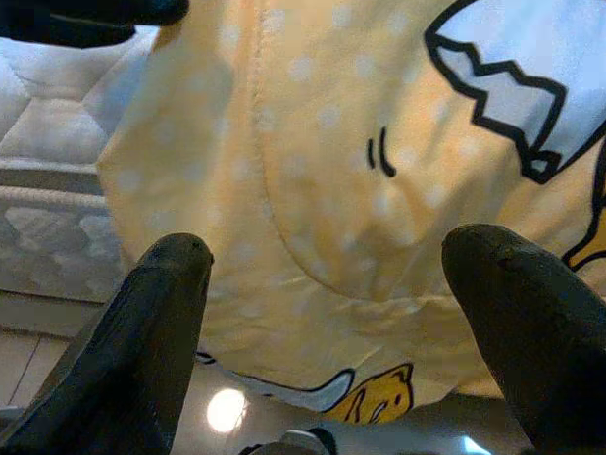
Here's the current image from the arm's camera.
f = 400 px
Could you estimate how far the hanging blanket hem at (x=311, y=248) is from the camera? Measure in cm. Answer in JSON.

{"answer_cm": 21.6}

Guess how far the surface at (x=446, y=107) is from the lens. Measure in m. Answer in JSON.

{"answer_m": 0.196}

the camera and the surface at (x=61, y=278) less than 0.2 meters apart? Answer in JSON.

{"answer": false}

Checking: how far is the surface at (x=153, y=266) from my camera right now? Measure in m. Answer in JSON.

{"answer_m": 0.077}

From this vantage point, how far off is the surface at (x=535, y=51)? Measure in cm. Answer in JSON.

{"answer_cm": 19.4}

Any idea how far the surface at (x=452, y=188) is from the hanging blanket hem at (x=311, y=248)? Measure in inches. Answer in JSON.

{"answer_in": 3.1}

